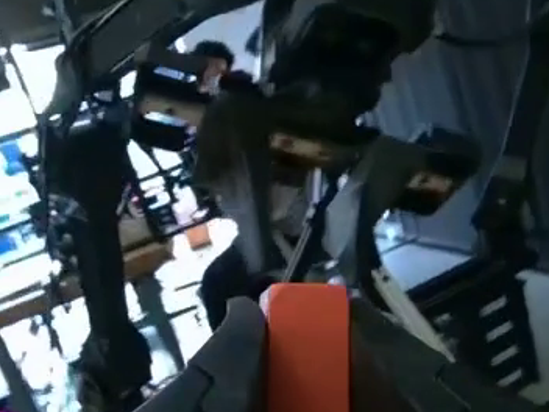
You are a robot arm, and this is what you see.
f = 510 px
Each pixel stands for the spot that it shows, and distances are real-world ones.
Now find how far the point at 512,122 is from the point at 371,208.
55.3 centimetres.
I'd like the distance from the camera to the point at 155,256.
178.0 centimetres.
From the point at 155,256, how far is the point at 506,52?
165.3 centimetres.
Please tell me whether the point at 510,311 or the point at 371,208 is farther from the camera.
The point at 510,311.
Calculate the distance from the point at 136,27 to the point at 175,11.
4.2 centimetres.
